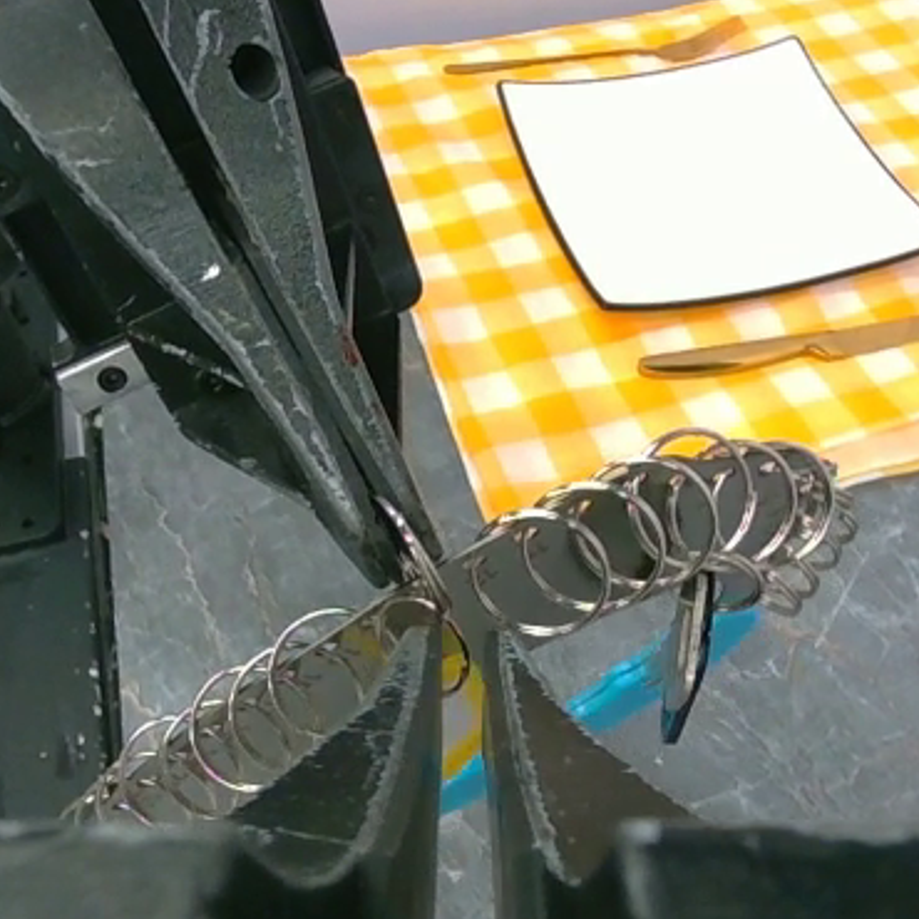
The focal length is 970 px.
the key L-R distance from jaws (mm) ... right 37
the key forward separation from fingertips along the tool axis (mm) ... 11
